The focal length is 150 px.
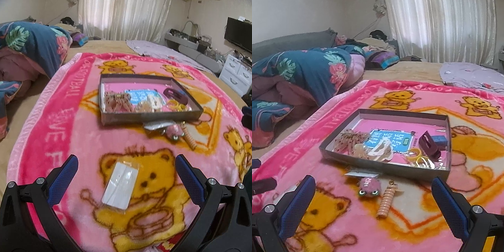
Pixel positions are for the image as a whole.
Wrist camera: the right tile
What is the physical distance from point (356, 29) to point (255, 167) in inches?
119.18

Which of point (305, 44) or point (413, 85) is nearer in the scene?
point (413, 85)

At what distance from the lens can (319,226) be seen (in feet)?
0.65

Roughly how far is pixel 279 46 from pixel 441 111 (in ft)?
5.27

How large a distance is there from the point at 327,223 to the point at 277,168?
254 mm

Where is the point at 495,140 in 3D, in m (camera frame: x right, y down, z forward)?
(0.351, 0.035, 0.339)

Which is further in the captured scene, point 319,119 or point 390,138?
point 319,119

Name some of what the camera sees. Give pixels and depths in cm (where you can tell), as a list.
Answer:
- beaded pink hair bow (350, 139): 38.1 cm
- tan bed (413, 68)
- floral quilt (289, 79): 51.9 cm
- shallow grey box tray (423, 119): 45.2 cm
- blue printed card (392, 139)
- dark maroon clip (429, 143): 33.6 cm

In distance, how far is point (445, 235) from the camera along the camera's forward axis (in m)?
0.17

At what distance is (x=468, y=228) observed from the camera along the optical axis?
0.182ft

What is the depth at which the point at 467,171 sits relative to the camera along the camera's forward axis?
27.5 cm

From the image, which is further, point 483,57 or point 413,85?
point 483,57

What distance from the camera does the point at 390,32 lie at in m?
2.46

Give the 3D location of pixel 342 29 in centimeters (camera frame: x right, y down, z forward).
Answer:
(-62.5, -181.1, 229.5)

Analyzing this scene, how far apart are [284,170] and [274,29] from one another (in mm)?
1771

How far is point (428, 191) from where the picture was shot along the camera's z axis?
0.25 meters

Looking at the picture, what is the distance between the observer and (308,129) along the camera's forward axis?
0.52m

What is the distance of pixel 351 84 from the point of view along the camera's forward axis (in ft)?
3.08
